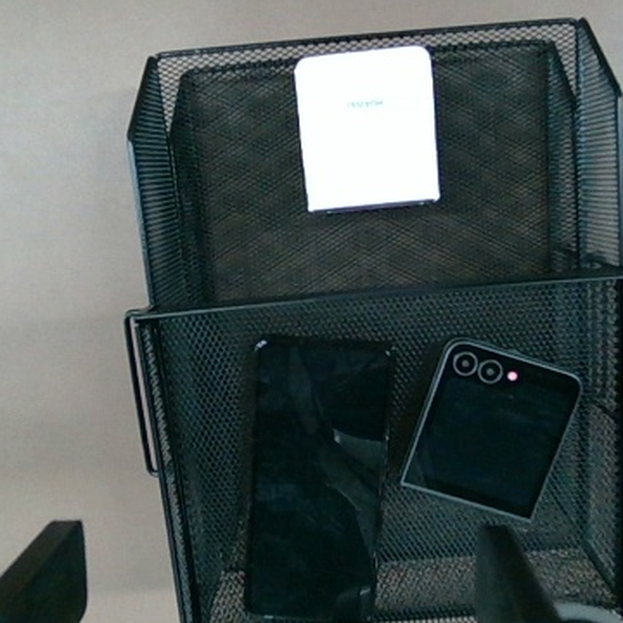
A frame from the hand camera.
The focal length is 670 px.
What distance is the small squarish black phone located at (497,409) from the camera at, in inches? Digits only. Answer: 13.1
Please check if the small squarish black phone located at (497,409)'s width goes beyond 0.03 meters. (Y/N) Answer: Y
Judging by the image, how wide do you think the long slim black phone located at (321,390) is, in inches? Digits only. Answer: 2.6
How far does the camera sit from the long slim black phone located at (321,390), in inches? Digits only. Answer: 13.5
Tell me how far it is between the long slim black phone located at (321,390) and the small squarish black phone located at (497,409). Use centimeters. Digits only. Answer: 8.9
